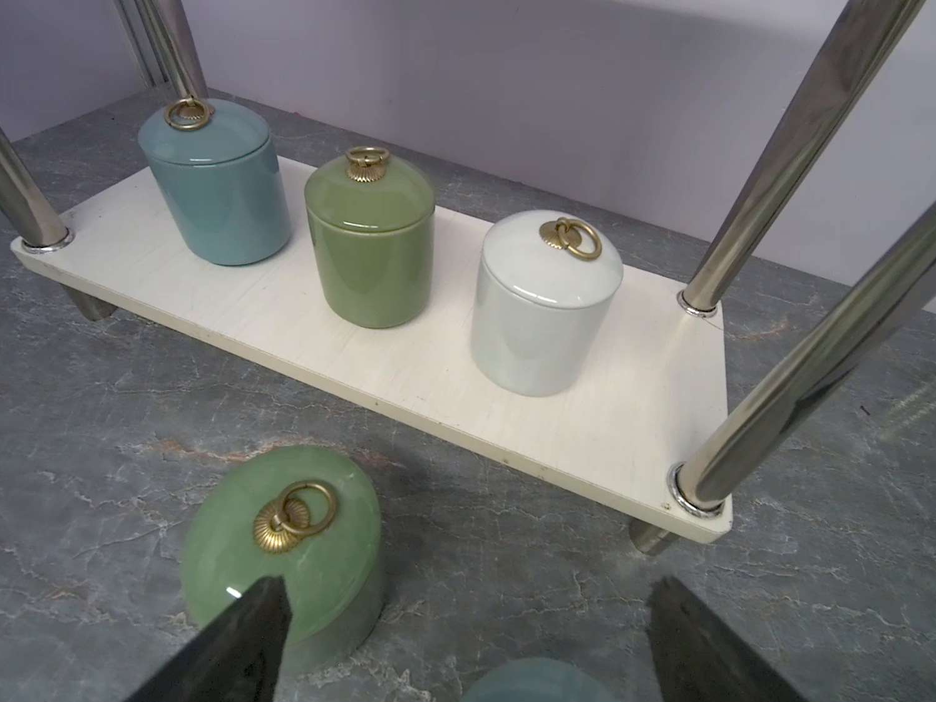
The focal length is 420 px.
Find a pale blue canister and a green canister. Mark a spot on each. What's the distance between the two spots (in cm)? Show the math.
Pale blue canister: at (206, 144), depth ≈ 24.9 cm
Green canister: at (369, 196), depth ≈ 23.1 cm
Offset in the image plane ≈ 10.7 cm
Depth offset = 24.9 - 23.1 = 1.8 cm
Total distance = √(offset in the image plane² + depth offset²) = √(10.7² + 1.8²) = 10.9 cm
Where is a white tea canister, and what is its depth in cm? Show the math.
Location: (549, 280)
Opposite edges: (496, 382), (572, 217)
Size in the image = √((572 - 496)² + (382 - 217)²) = 182 px
Real size ≈ 9.7 cm
Depth = focal length × real size / size in the image = 420 × 9.7 / 182 = 22.4 cm
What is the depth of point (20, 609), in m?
0.225
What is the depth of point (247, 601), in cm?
8.3
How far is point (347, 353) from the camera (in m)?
0.270
